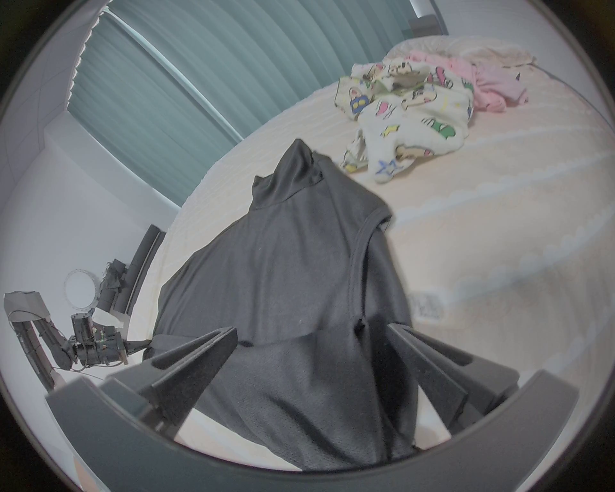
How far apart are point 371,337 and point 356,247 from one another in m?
0.07

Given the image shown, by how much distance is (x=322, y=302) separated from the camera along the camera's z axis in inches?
5.29

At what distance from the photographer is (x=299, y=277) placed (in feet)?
0.53

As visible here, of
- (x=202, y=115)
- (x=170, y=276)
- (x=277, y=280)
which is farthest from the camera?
(x=202, y=115)

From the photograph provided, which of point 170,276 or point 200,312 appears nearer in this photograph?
point 200,312

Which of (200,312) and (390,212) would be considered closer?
(390,212)

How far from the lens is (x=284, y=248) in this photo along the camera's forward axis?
19.5 centimetres

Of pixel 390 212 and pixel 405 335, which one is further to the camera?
pixel 390 212

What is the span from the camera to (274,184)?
27.6cm

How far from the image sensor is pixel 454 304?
8.6 cm

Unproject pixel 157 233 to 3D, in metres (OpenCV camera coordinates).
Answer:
(-1.977, -0.164, 1.737)

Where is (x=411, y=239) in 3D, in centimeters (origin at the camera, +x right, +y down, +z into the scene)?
(8.7, -0.6, 12.5)

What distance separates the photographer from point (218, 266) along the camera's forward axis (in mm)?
265

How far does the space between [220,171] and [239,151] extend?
15.5cm

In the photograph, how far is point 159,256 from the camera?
2.269 feet

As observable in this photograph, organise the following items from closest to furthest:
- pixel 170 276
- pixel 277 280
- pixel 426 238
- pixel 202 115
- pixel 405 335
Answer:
pixel 405 335
pixel 426 238
pixel 277 280
pixel 170 276
pixel 202 115

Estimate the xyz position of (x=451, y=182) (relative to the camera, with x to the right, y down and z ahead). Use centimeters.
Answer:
(14.0, -6.2, 12.3)

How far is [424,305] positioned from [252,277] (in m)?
0.18

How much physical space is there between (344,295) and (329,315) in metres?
0.02

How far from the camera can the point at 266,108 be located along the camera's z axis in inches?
44.08

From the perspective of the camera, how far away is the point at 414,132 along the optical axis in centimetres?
13.1

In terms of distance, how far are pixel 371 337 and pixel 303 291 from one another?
0.07 m

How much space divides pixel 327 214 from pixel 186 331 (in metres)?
0.30
